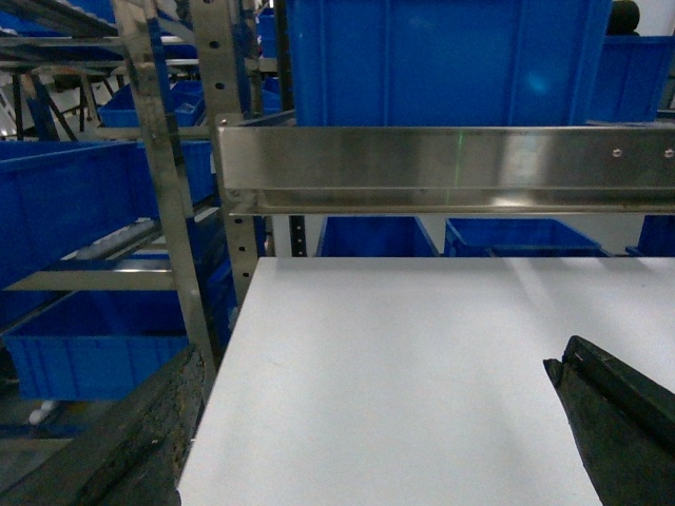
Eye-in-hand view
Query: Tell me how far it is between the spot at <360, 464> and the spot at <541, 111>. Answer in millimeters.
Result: Around 405 mm, point to point.
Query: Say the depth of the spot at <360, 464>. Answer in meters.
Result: It's 0.321 m away.
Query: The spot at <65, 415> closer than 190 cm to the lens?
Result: Yes
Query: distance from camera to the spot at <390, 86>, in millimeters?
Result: Looks like 458 mm.
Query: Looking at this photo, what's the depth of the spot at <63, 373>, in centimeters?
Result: Roughly 96.8 cm.
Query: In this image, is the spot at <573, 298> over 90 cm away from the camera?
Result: No
